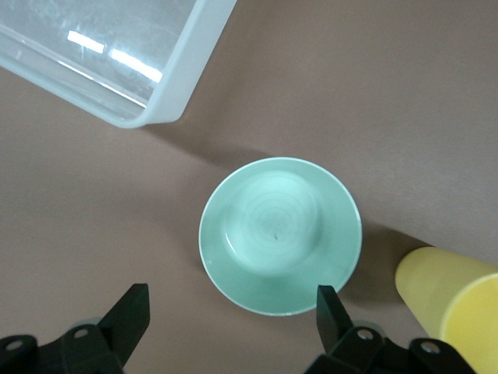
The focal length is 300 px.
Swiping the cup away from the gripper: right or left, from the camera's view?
right
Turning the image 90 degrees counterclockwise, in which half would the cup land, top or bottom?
top
